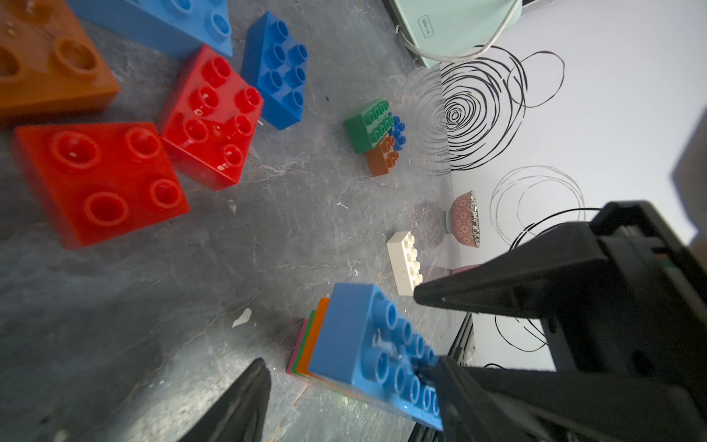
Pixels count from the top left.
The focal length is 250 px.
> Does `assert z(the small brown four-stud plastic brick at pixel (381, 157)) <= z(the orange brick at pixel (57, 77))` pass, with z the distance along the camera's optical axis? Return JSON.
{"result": "no"}
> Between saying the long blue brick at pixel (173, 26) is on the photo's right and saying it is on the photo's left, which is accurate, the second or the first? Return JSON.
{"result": "the second"}
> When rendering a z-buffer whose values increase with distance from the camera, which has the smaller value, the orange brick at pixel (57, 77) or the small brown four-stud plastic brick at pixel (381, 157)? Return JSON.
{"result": "the orange brick"}
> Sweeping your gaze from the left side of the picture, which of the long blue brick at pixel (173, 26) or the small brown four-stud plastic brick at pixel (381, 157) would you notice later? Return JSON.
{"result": "the small brown four-stud plastic brick"}
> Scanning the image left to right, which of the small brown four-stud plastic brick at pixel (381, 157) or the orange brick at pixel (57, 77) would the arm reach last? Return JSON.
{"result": "the small brown four-stud plastic brick"}
